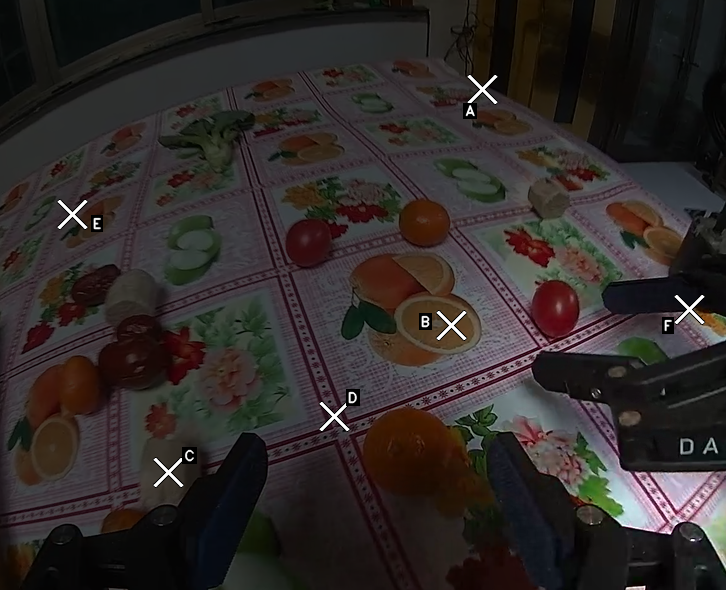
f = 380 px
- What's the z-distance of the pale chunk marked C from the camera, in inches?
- 5.2 in
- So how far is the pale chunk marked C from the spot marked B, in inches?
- 6.5 in
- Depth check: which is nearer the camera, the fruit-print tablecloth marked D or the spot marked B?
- the fruit-print tablecloth marked D
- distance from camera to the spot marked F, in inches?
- 8.3 in
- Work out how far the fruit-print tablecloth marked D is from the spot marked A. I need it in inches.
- 22.7 in
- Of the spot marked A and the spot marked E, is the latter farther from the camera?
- no
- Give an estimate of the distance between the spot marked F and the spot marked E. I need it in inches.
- 24.8 in
